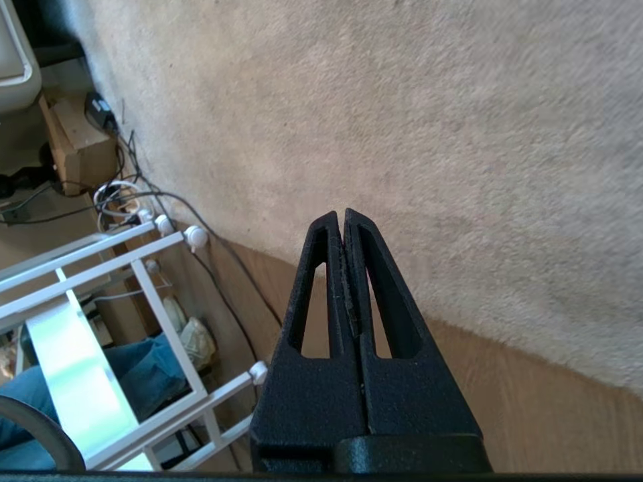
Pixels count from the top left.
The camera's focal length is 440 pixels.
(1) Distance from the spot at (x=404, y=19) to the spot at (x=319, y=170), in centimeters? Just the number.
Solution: 20
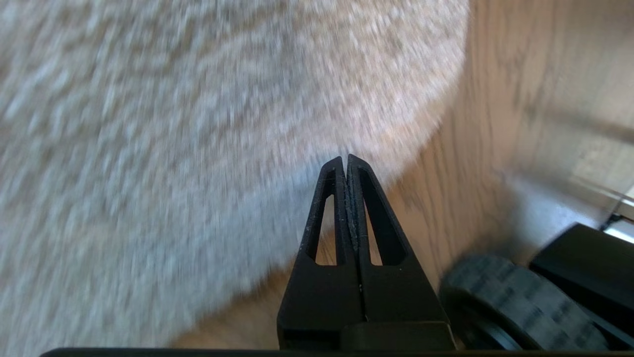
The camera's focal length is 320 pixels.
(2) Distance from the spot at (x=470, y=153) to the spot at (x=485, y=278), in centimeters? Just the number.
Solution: 12
